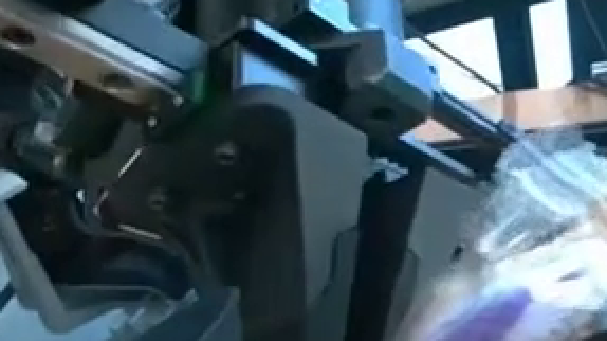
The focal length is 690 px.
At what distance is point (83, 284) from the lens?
4.686ft

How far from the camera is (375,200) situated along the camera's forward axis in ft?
0.549

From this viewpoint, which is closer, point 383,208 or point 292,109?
point 292,109

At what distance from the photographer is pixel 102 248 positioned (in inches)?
53.99

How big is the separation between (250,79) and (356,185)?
32mm

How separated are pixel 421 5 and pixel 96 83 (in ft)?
2.502

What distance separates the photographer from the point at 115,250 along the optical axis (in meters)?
1.360

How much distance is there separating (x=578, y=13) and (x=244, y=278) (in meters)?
0.867

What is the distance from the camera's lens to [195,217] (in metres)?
0.162

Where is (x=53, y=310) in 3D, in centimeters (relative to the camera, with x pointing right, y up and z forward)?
(-50.4, -28.4, 141.4)

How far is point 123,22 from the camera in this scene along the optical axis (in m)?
0.143

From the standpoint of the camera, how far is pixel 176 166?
0.157 m

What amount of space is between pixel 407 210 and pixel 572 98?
56.6 centimetres

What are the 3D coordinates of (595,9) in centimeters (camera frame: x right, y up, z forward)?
(38.2, 21.0, 87.2)

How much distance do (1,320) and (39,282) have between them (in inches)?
37.31

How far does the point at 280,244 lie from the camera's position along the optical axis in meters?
0.144

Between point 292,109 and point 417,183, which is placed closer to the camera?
point 292,109

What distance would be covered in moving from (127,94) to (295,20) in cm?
4.2

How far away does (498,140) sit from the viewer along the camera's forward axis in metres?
0.546

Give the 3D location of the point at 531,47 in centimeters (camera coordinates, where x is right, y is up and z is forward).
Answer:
(32.1, 17.2, 94.0)
